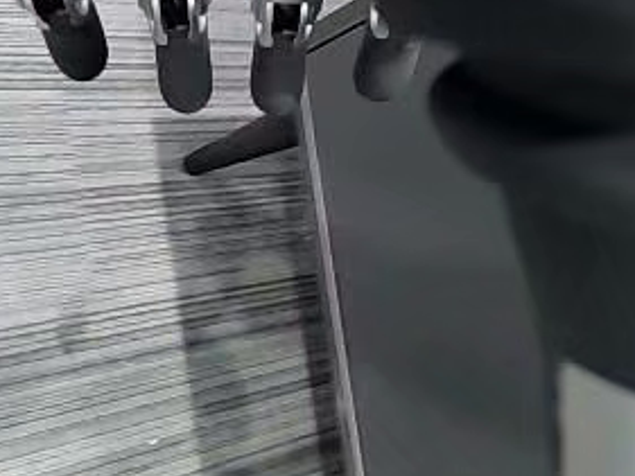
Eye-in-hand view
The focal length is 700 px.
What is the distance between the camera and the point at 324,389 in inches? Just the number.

28

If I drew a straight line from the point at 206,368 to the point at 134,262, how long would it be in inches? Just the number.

5

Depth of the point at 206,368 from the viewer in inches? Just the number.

25

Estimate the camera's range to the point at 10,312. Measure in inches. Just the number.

21

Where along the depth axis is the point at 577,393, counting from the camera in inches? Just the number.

3

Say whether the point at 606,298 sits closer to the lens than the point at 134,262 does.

Yes.

